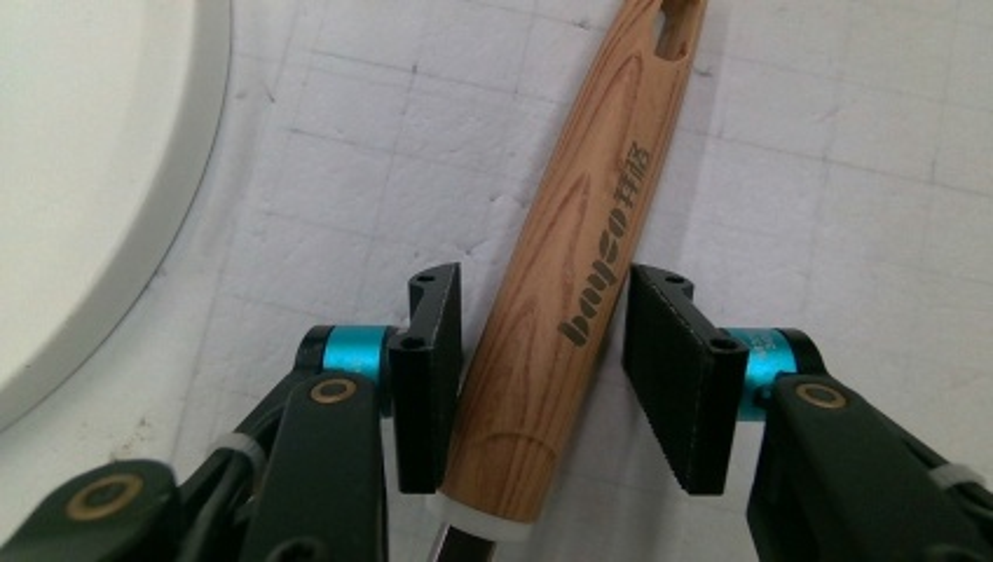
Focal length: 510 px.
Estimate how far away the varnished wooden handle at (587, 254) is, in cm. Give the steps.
Actual span ≈ 1.8 cm
Endpoints: (523, 232), (625, 267)
Span in the image = √((625 - 523)² + (267 - 232)²) = 108 px
Depth = focal length · actual span / span in the image = 510 · 1.8 / 108 = 8.5 cm
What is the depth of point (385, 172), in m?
0.113
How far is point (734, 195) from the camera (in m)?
0.112
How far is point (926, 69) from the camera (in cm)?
11.5
